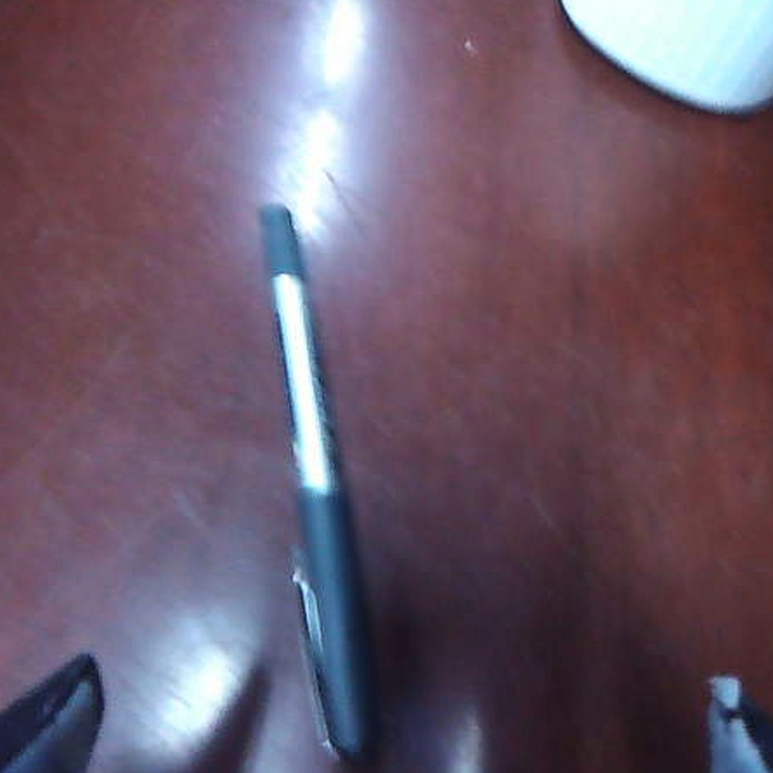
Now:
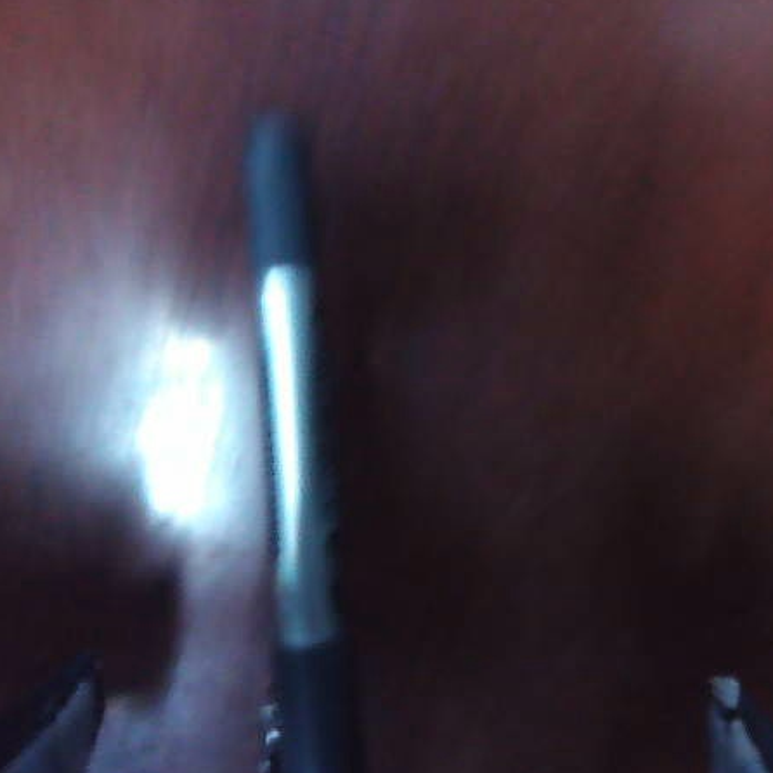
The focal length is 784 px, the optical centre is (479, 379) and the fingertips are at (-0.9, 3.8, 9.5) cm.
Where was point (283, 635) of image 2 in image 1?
[305, 491]
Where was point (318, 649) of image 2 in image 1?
[327, 496]
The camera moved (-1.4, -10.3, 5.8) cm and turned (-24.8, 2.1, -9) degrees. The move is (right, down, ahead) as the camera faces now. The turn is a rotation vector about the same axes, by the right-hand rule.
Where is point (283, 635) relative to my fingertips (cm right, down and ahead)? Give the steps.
Same point in image 1: (305, 491)
Lens distortion: small
Corrected for the turn = (305, 491) rotated by (24.8, -2.1, 9) degrees = (278, 112)
Parallax in y = 112 - 635 = -523 px
Pixels from centre = 112 - 379 = -267 px
Depth = (focal length · move down - pixels from centre · move ahead) / parallax = (784 · (-10.3) - (-267) · 5.8) / (-523) = (-8075.2 - (-1548.6)) / (-523) = -6526.6 / (-523) = 12.5 cm
Right of the camera = (x - centre x) · depth / focal length = (283 - 479) · 12.5 / 784 = -3.1 cm
Down from the camera = (y - centre y) · depth / focal length = (635 - 379) · 12.5 / 784 = 4.1 cm
From the fingertips = (right, down, depth) - fingertips = (-3.1, 4.1, 12.5) - (-0.9, 3.8, 9.5) = (-2.2, 0.3, 3.0) cm
Would closing now pinch that exact spot? no
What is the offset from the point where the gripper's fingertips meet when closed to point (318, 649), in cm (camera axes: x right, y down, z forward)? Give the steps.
Same point in image 1: (327, 496)
Lens distortion: small
Corrected for the turn = (327, 496) rotated by (24.8, -2.1, 9) degrees = (301, 121)
Parallax in y = 121 - 649 = -528 px
Pixels from centre = 121 - 379 = -258 px
Depth = (focal length · move down - pixels from centre · move ahead) / parallax = (784 · (-10.3) - (-258) · 5.8) / (-528) = (-8075.2 - (-1496.4)) / (-528) = -6578.8 / (-528) = 12.5 cm
Right of the camera = (x - centre x) · depth / focal length = (318 - 479) · 12.5 / 784 = -2.6 cm
Down from the camera = (y - centre y) · depth / focal length = (649 - 379) · 12.5 / 784 = 4.3 cm
From the fingertips = (right, down, depth) - fingertips = (-2.6, 4.3, 12.5) - (-0.9, 3.8, 9.5) = (-1.7, 0.5, 3.0) cm
Would closing now pinch that exact spot? no
